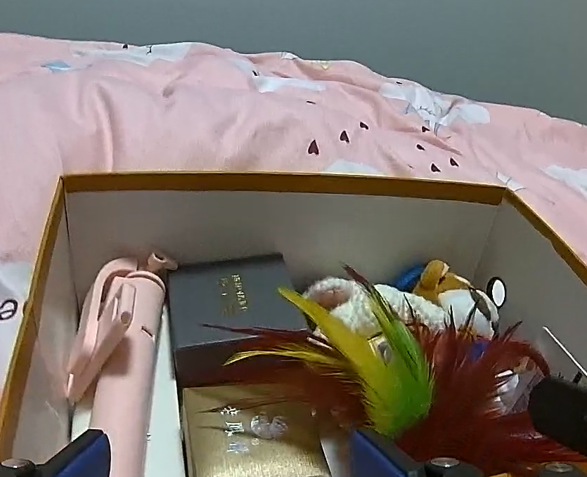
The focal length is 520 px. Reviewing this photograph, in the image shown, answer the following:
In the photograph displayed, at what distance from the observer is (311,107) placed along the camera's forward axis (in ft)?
1.619

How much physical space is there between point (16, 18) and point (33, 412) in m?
2.076

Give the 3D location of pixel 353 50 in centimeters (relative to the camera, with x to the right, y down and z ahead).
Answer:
(24.3, -72.6, 192.5)

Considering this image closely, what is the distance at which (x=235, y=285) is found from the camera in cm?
29.9

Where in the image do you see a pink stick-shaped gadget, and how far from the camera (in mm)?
[119,365], 239 mm

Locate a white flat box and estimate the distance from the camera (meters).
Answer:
(164, 449), 0.219 meters

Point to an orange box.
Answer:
(576,260)

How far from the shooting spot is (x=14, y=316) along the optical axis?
0.250 meters

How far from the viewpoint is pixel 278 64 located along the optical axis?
2.410 feet

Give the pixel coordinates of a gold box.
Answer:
(256, 464)

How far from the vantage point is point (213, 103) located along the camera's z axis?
0.455 m

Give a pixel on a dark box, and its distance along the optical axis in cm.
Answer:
(231, 302), 28.8 cm

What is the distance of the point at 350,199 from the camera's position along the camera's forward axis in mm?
308

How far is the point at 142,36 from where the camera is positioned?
1845 millimetres

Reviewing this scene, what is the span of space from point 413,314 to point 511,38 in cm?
202.8

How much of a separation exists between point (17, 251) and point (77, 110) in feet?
0.529

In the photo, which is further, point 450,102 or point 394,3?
point 394,3

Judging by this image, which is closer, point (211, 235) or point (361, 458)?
point (361, 458)

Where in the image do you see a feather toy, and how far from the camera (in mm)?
(379, 372), 230 mm

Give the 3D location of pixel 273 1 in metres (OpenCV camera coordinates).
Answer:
(-0.053, -0.893, 1.818)

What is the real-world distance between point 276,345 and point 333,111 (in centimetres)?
30.1

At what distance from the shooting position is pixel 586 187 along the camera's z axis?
0.746m
